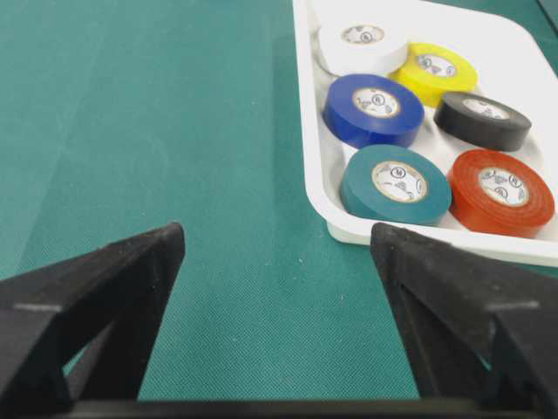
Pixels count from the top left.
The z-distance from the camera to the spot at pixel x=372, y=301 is thirty-three centimetres.
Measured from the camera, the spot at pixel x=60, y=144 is thirty-seven centimetres away.
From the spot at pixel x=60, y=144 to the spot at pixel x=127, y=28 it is fifteen centimetres.
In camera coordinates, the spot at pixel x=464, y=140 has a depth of forty-two centimetres.
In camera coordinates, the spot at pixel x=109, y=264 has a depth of eleven centimetres.
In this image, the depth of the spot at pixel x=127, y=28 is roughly forty-seven centimetres.
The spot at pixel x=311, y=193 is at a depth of thirty-two centimetres.
